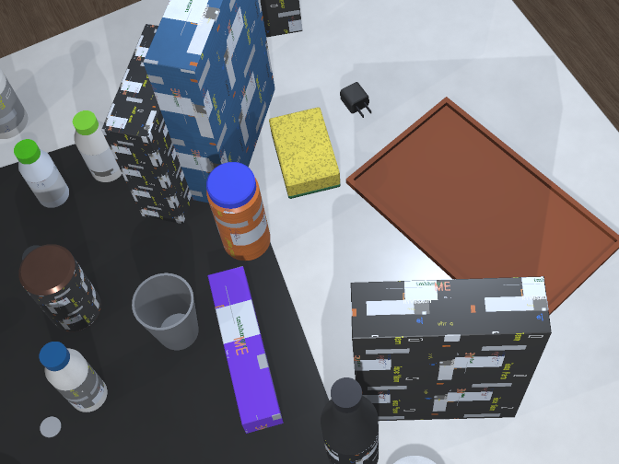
What's the range from the camera to the plug near (355, 98)? -> Roughly 128.8cm.
What is the depth value of the cup near (167, 309)? -> Roughly 116.2cm.
From the camera's viewpoint, is the can near (60, 287) closer in than the spot at pixel (531, 296)? Answer yes or no. -> No.
Say the depth of the box near (211, 83). -> Roughly 104.7cm.
